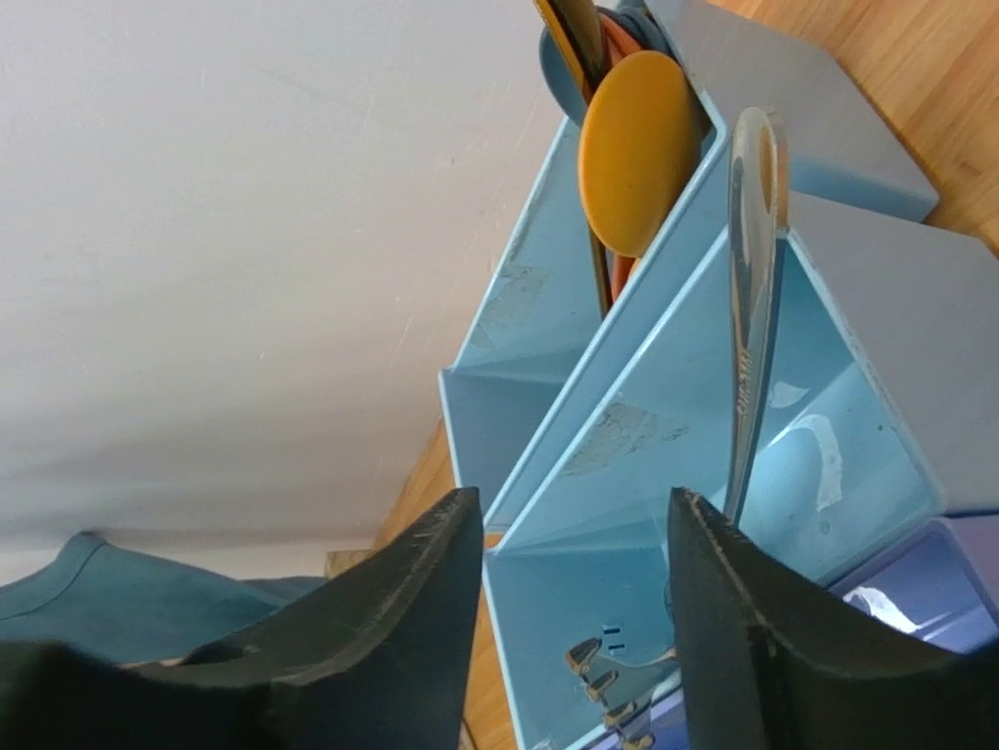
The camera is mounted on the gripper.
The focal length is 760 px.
Operator: Which way, and how far, should the hand shift sideways to be centered on the yellow spoon @ (638, 139)? Answer in a sentence.
Robot: I'd say 1.4 cm to the right.
Operator: If we only count the gripper's forward direction, how far is the yellow spoon @ (638, 139) from the fingertips? Tell me briefly.
Robot: Estimated 6.9 cm.
